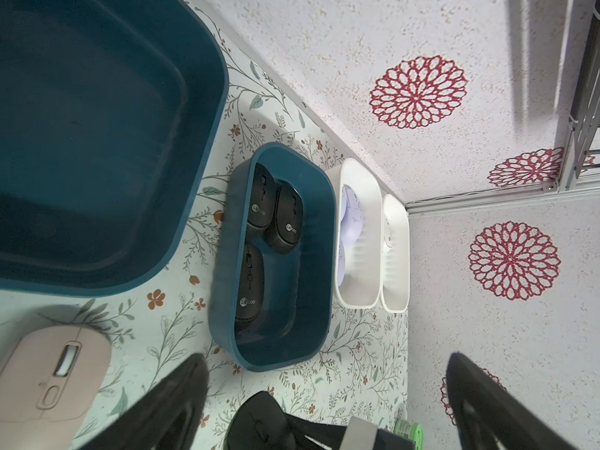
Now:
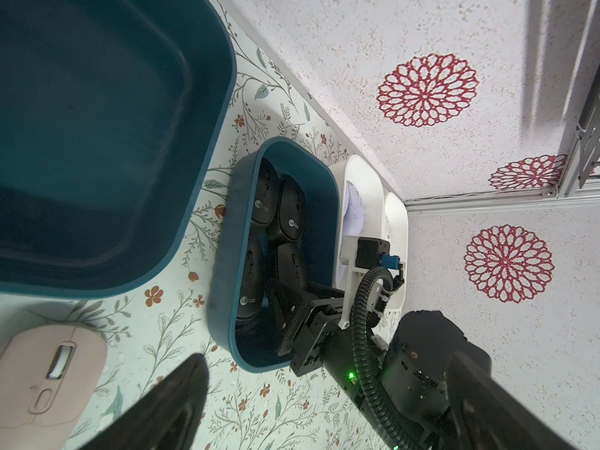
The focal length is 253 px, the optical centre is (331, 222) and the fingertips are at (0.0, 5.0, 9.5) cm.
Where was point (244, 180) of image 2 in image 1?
[240, 185]
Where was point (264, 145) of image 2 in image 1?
[258, 151]
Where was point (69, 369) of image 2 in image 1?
[75, 367]
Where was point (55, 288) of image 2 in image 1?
[61, 287]
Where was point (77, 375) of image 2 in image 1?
[83, 374]
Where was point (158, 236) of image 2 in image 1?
[157, 238]
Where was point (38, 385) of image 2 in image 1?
[46, 382]
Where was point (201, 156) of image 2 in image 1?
[197, 162]
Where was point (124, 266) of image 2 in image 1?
[127, 268]
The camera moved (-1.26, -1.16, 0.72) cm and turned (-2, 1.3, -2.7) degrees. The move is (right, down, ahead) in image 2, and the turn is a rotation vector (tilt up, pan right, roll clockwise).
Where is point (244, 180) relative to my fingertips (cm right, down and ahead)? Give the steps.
In image 1: (240, 185)
Lens distortion: small
Corrected for the turn = (240, 185) rotated by (2, -1.3, 2.7) degrees = (235, 171)
Disparity in x = 235 - 244 = -9 px, too small to triangulate
Depth by eye ≈ 28.3 cm
Right of the camera ≈ -9.7 cm
Down from the camera ≈ -4.4 cm
Offset = (right, down, depth) - fingertips = (-9.7, -4.4, 28.3) - (0.0, 5.0, 9.5) = (-9.7, -9.4, 18.8) cm
Between the fingers? no
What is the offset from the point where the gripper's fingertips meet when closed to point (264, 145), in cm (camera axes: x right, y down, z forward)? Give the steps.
In image 1: (258, 151)
Lens distortion: small
Corrected for the turn = (258, 151) rotated by (2, -1.3, 2.7) degrees = (255, 137)
Disparity in x = 255 - 264 = -9 px, too small to triangulate
Depth by eye ≈ 27.4 cm
Right of the camera ≈ -7.2 cm
Down from the camera ≈ -7.8 cm
Offset = (right, down, depth) - fingertips = (-7.2, -7.8, 27.4) - (0.0, 5.0, 9.5) = (-7.2, -12.8, 17.9) cm
Between the fingers? no
